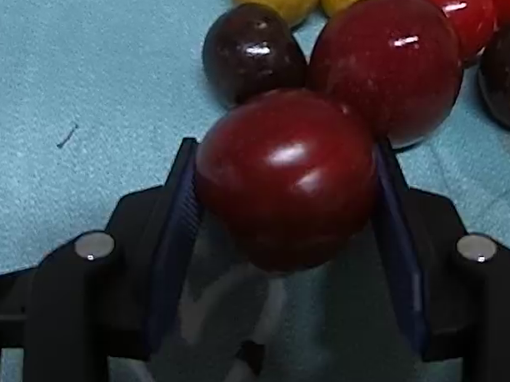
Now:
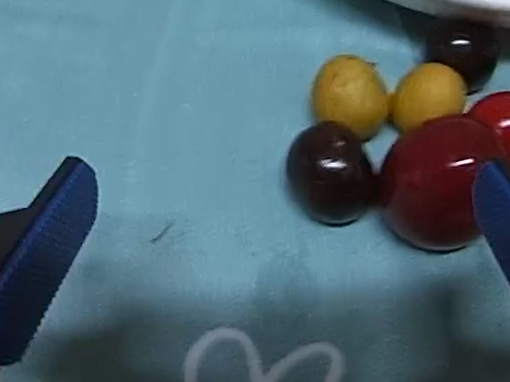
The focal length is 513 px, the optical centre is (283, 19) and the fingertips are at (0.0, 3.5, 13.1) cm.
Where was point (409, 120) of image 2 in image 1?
[341, 3]
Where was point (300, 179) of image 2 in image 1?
[219, 68]
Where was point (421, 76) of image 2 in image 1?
out of view
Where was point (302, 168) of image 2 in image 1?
[221, 56]
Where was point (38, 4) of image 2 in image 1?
out of view
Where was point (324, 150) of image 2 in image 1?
[245, 33]
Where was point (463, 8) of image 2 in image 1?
out of view
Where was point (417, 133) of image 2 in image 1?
[353, 12]
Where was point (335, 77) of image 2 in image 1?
out of view
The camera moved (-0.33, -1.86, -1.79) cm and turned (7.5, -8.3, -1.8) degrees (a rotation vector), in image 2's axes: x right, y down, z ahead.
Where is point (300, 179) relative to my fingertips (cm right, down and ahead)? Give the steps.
In image 1: (219, 68)
Lens distortion: too large to triangulate
Depth by eye ≈ 14.5 cm
Right of the camera ≈ 0.5 cm
Down from the camera ≈ 4.7 cm
Offset = (right, down, depth) − fingertips = (0.5, 4.7, 14.5) − (0.0, 3.5, 13.1) = (0.5, 1.2, 1.4) cm
If I closed now, would that point be between the fingertips? maybe
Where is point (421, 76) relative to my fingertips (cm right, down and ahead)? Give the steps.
In image 1: out of view, so can't triangulate
Depth by eye ≈ 17.0 cm
Right of the camera = (x − centre x) × depth ÷ focal length = (421 − 283) × 17.0 ÷ 513 = 4.6 cm
Down from the camera = (y − centre y) × depth ÷ focal length = (76 − 19) × 17.0 ÷ 513 = 1.9 cm
Offset = (right, down, depth) − fingertips = (4.6, 1.9, 17.0) − (0.0, 3.5, 13.1) = (4.6, -1.6, 3.9) cm
If I closed now, would that point be between the fingertips? no
